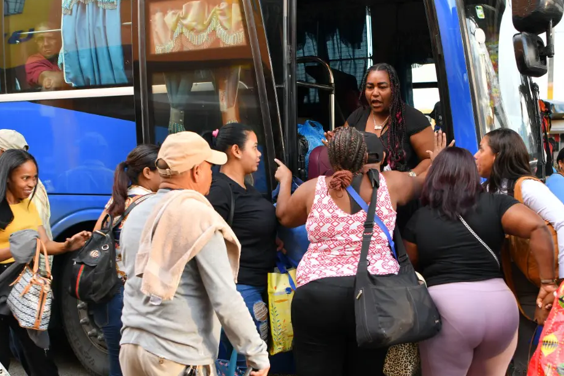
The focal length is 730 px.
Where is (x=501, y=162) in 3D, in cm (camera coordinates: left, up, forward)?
(-112, 13, 369)

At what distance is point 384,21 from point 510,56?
1.44m

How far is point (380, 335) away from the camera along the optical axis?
3.08m

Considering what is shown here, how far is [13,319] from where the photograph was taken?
4250 millimetres

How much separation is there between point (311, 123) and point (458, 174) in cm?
173

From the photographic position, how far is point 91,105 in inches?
194

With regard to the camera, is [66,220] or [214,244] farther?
[66,220]

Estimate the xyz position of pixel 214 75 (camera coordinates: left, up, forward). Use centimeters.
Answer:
(40, 67, 450)

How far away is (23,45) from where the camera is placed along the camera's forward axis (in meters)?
5.24

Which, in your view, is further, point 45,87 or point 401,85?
point 401,85

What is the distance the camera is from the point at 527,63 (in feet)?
13.2

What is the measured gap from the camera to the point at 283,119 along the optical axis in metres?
4.31

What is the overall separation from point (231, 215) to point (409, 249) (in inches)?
37.0

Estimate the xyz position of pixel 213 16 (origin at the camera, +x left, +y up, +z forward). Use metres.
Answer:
(0.41, 1.02, 4.47)

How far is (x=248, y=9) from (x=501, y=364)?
2.45 meters

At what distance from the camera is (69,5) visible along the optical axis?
5.11m

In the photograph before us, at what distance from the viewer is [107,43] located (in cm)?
492

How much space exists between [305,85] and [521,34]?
143 centimetres

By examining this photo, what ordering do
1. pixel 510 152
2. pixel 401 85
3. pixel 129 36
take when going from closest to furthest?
1. pixel 510 152
2. pixel 129 36
3. pixel 401 85

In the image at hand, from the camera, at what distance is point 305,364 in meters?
3.33

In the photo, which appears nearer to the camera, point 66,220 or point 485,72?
point 485,72

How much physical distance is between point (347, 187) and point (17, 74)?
2.94 metres

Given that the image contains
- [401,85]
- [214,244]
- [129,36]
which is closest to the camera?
[214,244]
